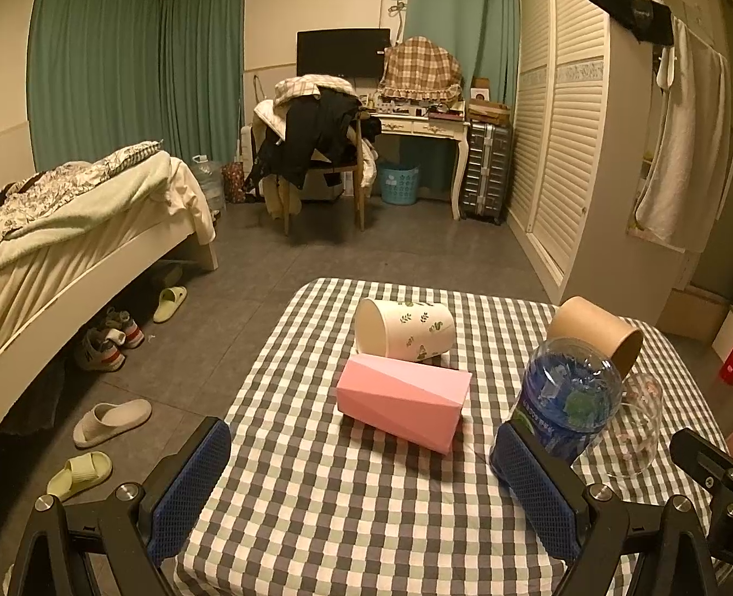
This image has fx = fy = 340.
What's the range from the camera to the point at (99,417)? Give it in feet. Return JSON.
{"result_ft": 2.4}

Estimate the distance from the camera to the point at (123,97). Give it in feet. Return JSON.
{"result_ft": 6.8}

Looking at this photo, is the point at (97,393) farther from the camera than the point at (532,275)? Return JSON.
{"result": false}

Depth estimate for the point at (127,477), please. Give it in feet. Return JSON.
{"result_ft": 2.1}

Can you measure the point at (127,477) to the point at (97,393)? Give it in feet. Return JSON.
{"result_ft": 1.3}

